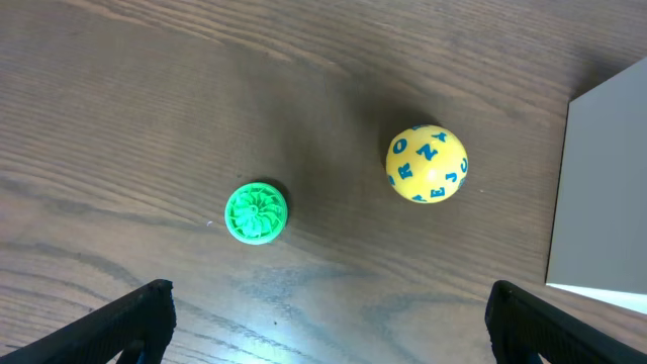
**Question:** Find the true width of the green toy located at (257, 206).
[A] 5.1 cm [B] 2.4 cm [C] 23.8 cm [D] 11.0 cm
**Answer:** A

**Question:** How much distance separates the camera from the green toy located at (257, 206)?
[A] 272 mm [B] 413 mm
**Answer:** A

